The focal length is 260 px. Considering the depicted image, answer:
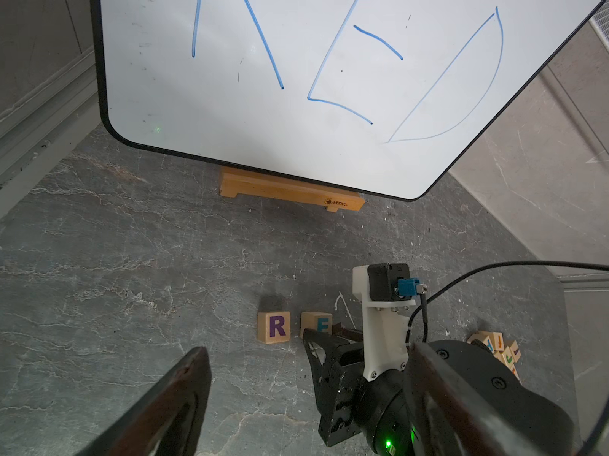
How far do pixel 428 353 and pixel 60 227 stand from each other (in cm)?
31.0

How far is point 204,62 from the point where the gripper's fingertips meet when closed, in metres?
0.217

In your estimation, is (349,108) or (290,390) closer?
(349,108)

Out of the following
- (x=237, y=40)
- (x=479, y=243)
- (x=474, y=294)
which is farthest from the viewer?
(x=479, y=243)

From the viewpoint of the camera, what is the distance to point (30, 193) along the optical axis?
235 mm

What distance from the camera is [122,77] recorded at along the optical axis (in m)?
0.195

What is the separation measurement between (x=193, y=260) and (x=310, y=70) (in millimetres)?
220

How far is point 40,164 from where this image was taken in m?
0.244

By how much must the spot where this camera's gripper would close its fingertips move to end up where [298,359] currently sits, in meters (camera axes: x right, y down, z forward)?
(-0.009, 0.105, 0.224)

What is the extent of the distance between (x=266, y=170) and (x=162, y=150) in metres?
0.105

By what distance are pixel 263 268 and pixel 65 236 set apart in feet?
0.636

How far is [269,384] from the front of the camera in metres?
0.299

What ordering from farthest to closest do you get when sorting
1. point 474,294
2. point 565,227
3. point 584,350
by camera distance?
point 584,350, point 565,227, point 474,294

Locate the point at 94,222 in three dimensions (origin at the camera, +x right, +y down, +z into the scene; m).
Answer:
(-0.204, -0.005, 0.253)

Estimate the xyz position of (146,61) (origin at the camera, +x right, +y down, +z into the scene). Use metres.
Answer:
(-0.120, -0.119, 0.192)

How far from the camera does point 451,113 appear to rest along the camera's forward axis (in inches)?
11.71

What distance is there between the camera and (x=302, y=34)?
202mm

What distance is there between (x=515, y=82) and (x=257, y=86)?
294mm

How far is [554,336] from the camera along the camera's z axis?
66.5cm

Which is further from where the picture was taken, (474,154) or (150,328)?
(474,154)

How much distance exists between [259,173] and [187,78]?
0.369 feet

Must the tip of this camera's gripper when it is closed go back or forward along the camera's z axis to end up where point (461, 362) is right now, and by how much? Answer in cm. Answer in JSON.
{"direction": "forward", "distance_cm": 4.8}

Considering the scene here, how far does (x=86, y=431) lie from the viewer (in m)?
0.222

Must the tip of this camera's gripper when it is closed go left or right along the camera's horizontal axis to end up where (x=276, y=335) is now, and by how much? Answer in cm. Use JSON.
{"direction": "left", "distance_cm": 3.2}

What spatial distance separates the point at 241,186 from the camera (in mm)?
277

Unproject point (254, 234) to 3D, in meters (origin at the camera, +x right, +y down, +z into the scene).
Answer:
(-0.063, 0.007, 0.329)
